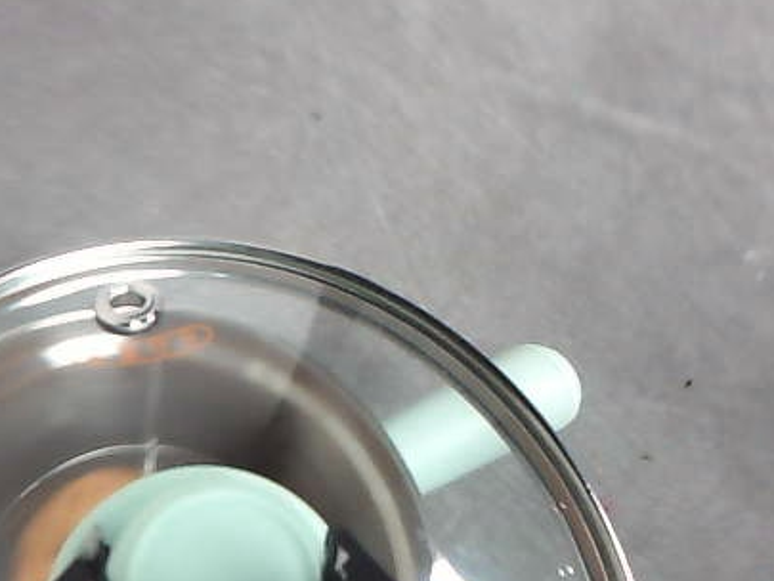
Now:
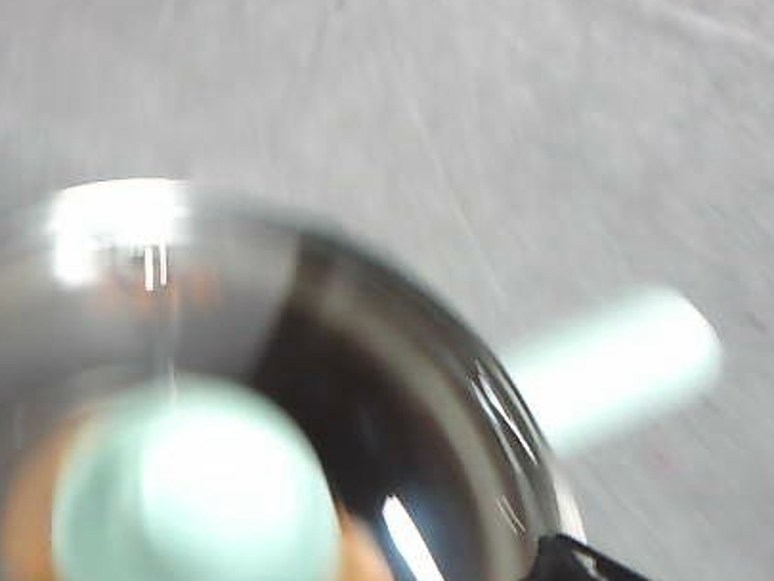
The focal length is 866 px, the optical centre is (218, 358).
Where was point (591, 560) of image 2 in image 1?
on the gripper
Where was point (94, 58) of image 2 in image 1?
[106, 172]
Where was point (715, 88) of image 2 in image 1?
[649, 179]
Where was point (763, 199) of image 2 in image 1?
[693, 274]
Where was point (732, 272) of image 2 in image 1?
[664, 339]
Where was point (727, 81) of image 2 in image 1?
[660, 172]
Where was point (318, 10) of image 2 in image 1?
[295, 125]
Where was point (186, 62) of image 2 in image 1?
[183, 172]
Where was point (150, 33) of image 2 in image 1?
[152, 150]
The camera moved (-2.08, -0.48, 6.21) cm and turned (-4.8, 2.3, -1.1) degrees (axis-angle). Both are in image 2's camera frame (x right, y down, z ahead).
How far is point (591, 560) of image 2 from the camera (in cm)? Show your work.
Same point in image 1: it moves with the camera, so can't triangulate
Depth by eye: about 10.9 cm
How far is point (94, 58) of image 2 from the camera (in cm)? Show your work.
Same point in image 1: (106, 172)
Lens distortion: small
Corrected for the turn = (106, 172) rotated by (4.8, -2.3, 1.1) degrees = (72, 91)
Shift in y = 91 - 58 = 33 px
Pixels from centre = 91 - 358 = -267 px
Depth = (focal length * move down - pixels from centre * move ahead) / shift = (866 * (-0.48) - (-267) * 6.21) / 33 = (-415.68 - (-1658.07)) / 33 = 1242.39 / 33 = 37.6 cm
